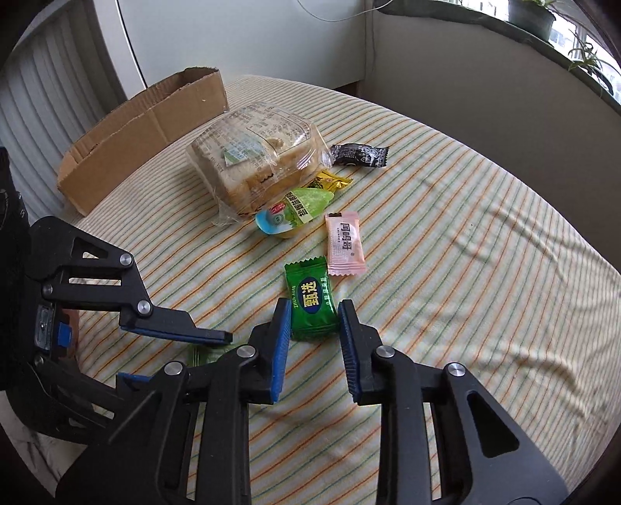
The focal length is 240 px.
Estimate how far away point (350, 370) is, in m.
0.078
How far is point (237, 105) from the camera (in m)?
0.284
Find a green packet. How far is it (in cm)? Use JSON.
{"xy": [313, 314], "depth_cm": 11.5}
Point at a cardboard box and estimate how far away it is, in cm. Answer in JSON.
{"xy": [171, 107], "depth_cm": 21.1}
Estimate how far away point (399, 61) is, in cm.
49.0
